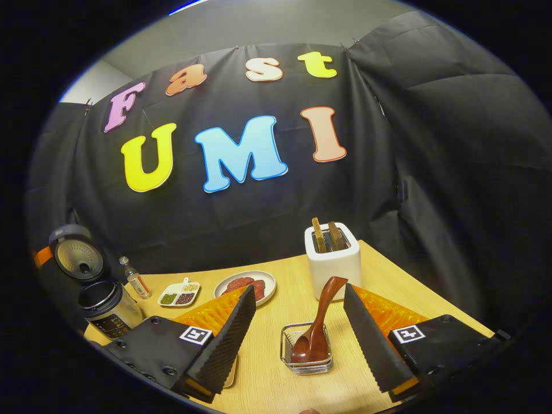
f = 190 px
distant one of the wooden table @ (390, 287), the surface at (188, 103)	surface at (188, 103)
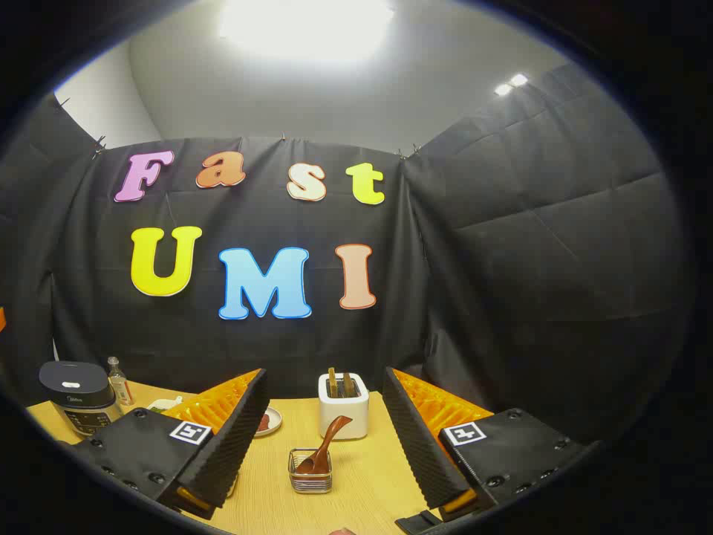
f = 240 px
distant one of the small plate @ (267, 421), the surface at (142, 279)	surface at (142, 279)
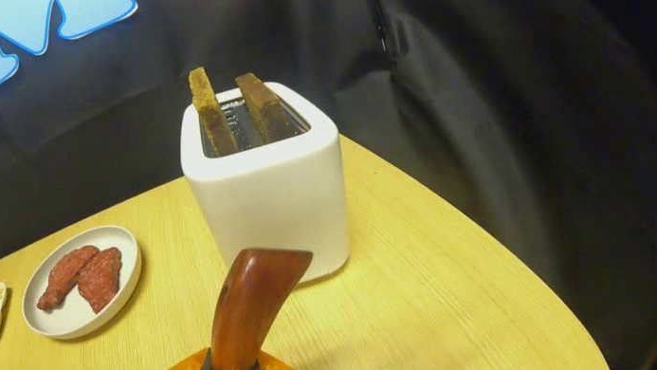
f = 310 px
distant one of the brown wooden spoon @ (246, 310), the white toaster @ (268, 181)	white toaster
